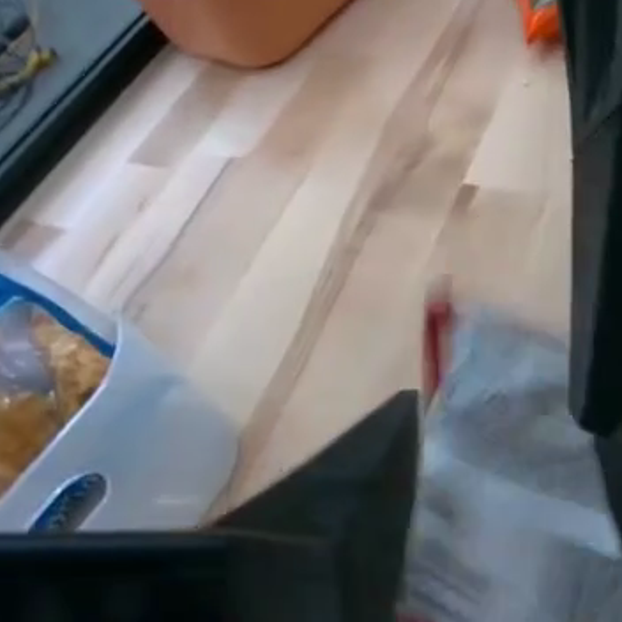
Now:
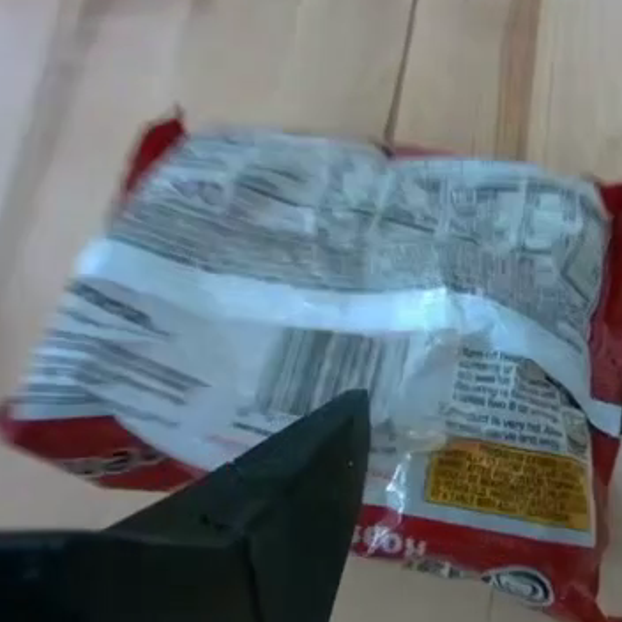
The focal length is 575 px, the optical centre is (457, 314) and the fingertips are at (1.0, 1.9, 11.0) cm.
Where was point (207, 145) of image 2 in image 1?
[488, 353]
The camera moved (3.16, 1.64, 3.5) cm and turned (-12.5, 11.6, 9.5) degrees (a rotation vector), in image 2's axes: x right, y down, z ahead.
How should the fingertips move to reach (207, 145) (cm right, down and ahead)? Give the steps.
Same point in image 1: (488, 353)
Lens distortion: small
With the camera's turn undone = (488, 353) rotated by (12.5, -11.6, -9.5) degrees = (366, 231)
Shift in x = 366 - 207 = 159 px
Pixels from centre = 366 - 457 = -91 px
Depth = (focal length × move right - pixels from centre × move ahead) / shift = (575 × 3.16 - (-91) × 3.5) / 159 = (1817 - (-318.5)) / 159 = 2135.5 / 159 = 13.4 cm
Right of the camera = (x - centre x) × depth / focal length = (207 - 457) × 13.4 / 575 = -5.8 cm
Down from the camera = (y - centre y) × depth / focal length = (145 - 314) × 13.4 / 575 = -3.9 cm
From the fingertips = (right, down, depth) - fingertips = (-5.8, -3.9, 13.4) - (1.0, 1.9, 11.0) = (-6.8, -5.8, 2.4) cm
Is that point where the fingertips would close? no
